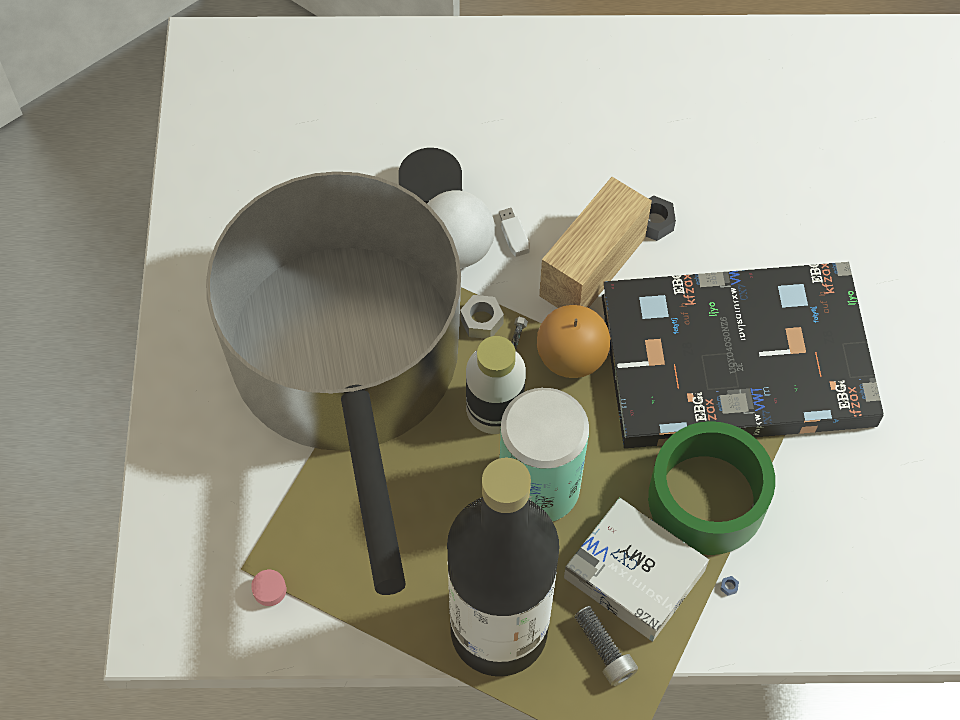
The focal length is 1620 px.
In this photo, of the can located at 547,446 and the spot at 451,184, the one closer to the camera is the can located at 547,446.
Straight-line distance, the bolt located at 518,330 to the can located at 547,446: 0.6 ft.
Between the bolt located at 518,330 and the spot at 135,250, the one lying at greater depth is the spot at 135,250.
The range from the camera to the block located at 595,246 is 4.4 ft.
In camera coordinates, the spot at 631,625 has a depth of 4.1 ft.
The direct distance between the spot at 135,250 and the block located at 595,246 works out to 3.8 ft.
